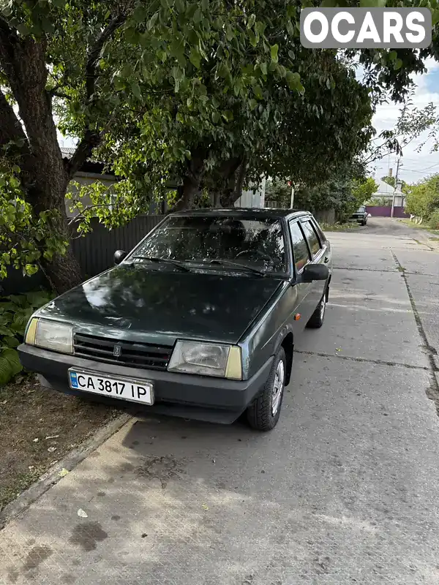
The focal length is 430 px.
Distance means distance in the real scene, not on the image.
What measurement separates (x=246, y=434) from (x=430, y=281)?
317 inches

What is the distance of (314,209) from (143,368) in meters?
30.9

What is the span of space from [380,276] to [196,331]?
8.47 meters

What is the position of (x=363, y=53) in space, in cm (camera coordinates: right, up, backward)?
(187, 311, -557)

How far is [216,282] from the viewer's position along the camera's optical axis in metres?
3.41

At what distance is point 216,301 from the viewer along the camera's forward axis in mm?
3037

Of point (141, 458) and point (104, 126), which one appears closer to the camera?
point (141, 458)

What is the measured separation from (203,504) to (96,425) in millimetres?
1157

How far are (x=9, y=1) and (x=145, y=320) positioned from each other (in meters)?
2.42

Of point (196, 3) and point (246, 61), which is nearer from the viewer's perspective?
point (196, 3)

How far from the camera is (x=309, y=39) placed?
10.2 ft

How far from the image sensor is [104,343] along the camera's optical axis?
268cm

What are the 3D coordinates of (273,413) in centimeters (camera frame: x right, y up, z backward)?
(40, -89, -316)

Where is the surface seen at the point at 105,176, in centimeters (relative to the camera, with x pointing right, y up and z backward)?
(-234, 238, -882)

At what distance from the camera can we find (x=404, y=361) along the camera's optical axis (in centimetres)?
468

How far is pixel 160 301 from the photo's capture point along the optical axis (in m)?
3.05

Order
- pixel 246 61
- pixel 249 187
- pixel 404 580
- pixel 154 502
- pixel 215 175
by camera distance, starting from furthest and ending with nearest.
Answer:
pixel 249 187 → pixel 215 175 → pixel 246 61 → pixel 154 502 → pixel 404 580

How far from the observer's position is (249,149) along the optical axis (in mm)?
7020

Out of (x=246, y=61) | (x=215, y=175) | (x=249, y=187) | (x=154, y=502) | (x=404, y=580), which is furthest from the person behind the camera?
(x=249, y=187)

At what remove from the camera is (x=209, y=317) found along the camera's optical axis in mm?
2803

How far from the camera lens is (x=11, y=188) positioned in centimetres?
346

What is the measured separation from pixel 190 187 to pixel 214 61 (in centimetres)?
318
